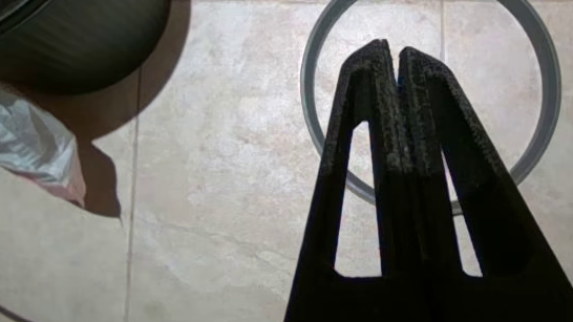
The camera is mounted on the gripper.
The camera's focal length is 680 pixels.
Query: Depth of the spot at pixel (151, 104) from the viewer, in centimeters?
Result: Somewhere near 68.1 centimeters.
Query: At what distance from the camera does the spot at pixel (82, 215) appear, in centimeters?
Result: About 68.2 centimeters from the camera.
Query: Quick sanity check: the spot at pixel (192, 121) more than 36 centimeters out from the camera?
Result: Yes.
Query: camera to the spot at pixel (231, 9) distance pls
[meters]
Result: 0.679 meters, roughly.
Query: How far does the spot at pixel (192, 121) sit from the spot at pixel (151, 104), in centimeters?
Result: ~4.5 centimeters
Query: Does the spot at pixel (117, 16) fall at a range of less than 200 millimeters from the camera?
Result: No.
